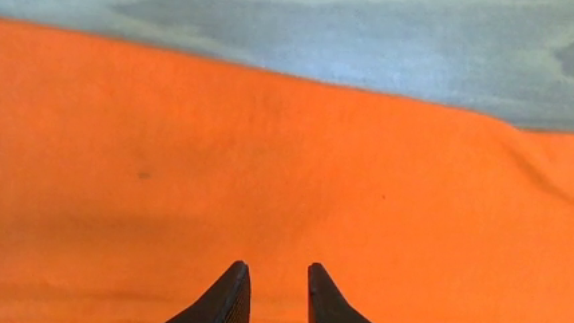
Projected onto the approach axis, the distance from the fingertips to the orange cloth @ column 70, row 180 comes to 0.040 meters.
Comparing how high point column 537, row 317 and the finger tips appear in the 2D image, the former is lower.
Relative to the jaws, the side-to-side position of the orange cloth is 0.071 meters to the left.
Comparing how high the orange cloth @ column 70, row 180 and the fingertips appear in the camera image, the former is higher.
